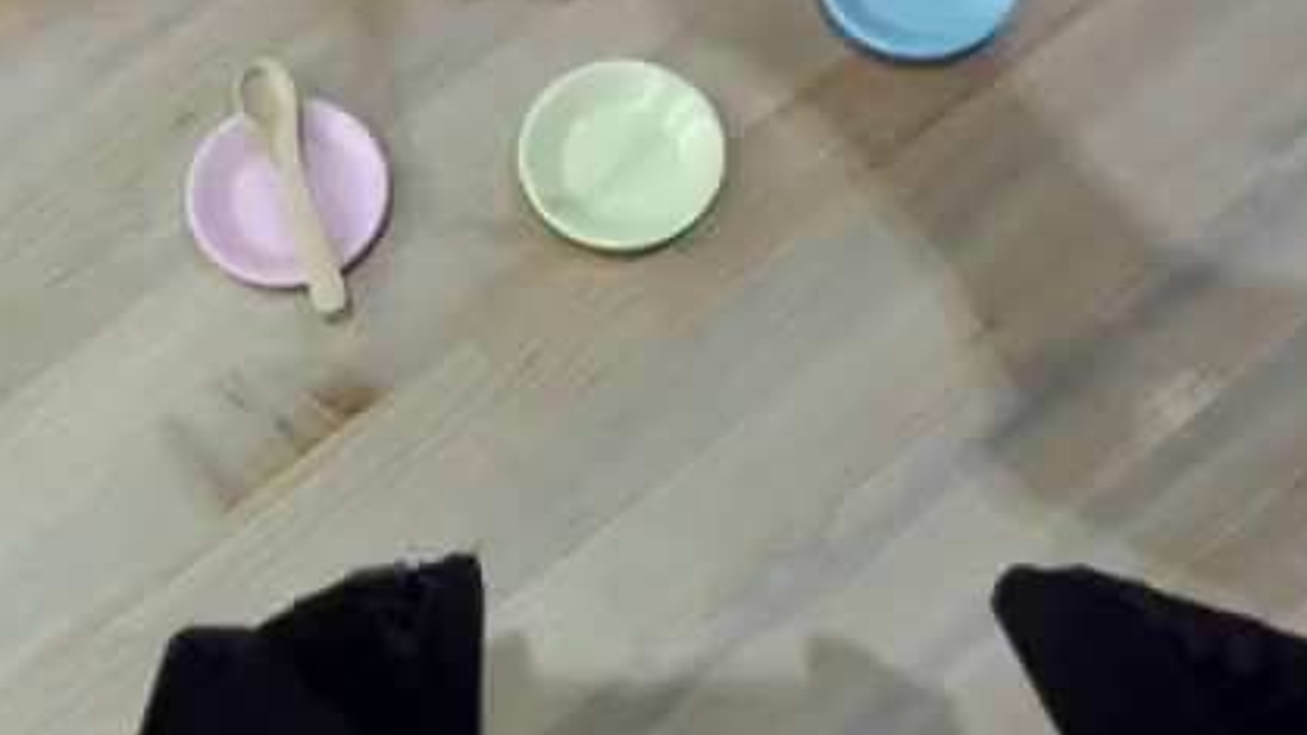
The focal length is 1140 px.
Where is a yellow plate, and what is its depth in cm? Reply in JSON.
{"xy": [623, 129], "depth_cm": 44.8}
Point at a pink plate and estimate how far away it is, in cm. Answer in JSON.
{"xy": [232, 192], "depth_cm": 45.0}
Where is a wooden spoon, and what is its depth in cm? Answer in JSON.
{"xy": [267, 95], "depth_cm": 46.2}
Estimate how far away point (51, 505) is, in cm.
43.2
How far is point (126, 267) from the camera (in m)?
0.451
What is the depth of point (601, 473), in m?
0.424
